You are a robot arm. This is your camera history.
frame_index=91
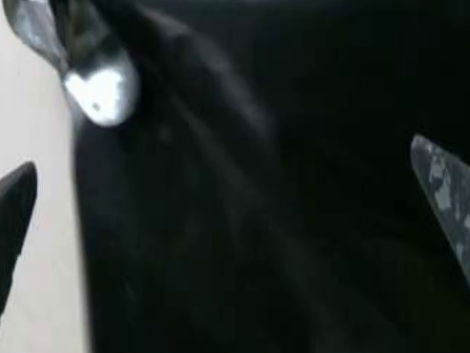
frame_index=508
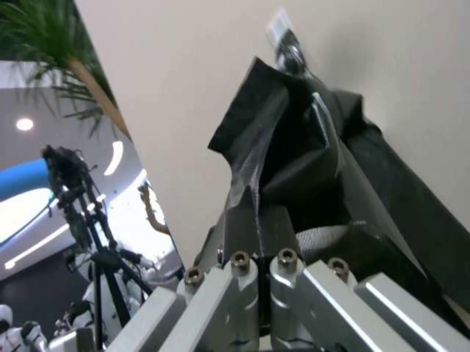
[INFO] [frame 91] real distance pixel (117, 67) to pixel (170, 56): 1.6 inches
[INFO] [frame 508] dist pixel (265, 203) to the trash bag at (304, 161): 1.2 inches
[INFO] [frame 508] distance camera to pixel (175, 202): 29.9 inches
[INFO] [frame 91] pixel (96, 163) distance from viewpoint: 10.7 inches
